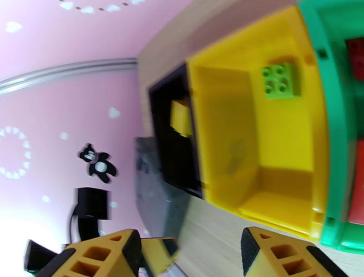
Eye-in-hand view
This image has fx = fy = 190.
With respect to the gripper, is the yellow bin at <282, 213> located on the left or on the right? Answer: That's right.
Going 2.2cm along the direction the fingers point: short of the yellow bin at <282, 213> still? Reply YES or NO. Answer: YES
